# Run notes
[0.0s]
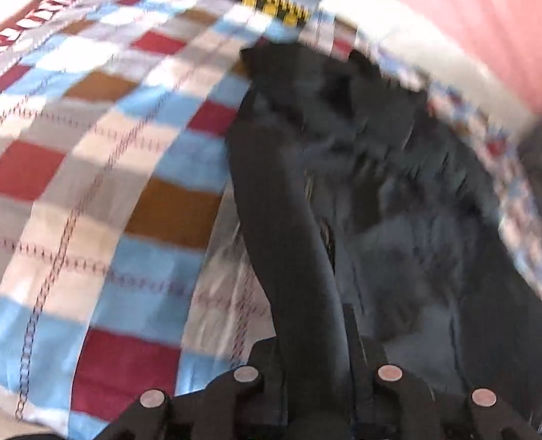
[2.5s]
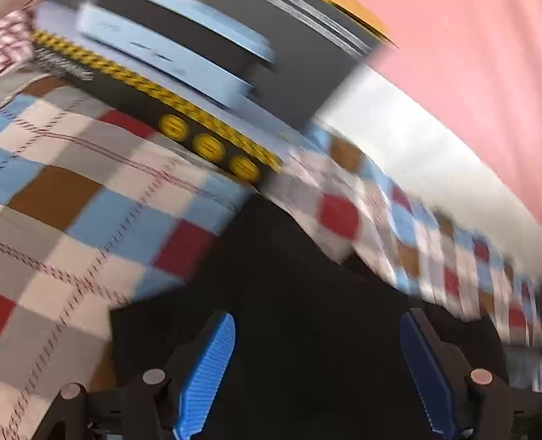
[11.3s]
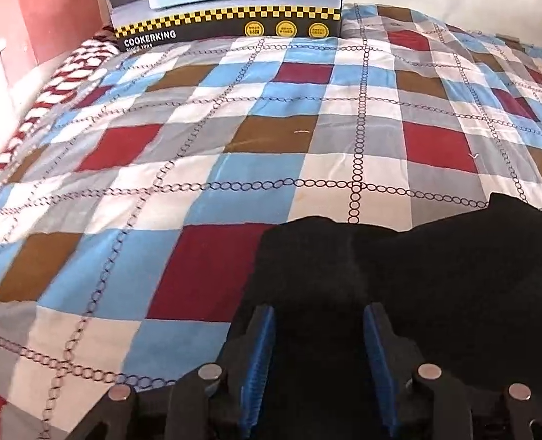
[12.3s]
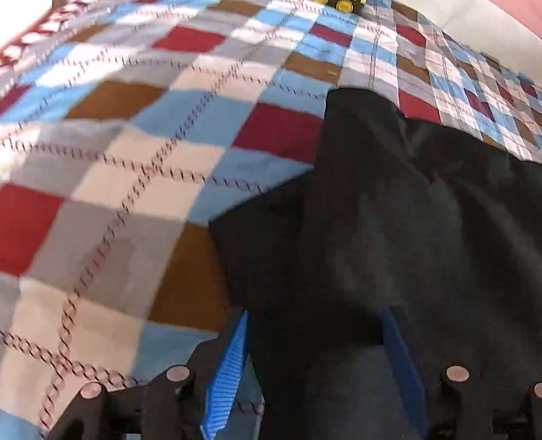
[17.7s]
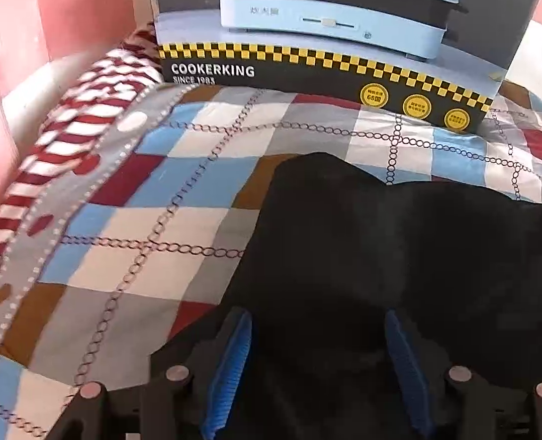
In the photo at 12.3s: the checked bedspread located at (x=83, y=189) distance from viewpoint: 18.8cm
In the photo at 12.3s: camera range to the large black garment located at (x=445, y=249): 14.2cm
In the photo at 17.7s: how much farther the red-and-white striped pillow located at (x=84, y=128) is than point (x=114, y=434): 23.6cm
